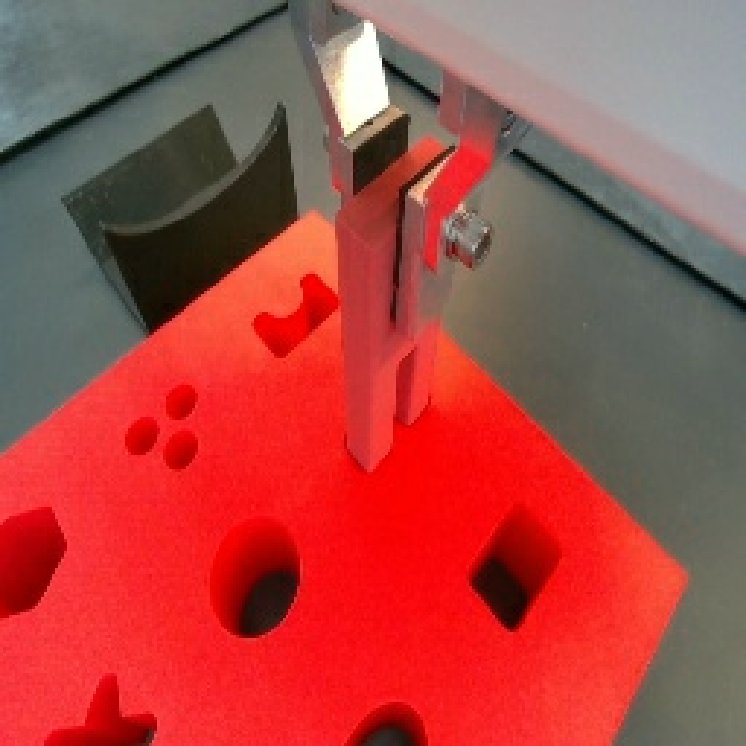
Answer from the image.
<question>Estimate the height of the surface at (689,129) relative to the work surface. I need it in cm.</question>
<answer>19.5cm</answer>
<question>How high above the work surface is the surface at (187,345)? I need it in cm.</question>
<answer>5.0cm</answer>
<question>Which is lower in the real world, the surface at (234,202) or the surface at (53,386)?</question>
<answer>the surface at (53,386)</answer>
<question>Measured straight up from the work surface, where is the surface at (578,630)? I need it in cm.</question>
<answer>5.0cm</answer>
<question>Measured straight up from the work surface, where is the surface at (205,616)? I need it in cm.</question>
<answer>5.1cm</answer>
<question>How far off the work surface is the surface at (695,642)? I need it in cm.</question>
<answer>0.0cm</answer>
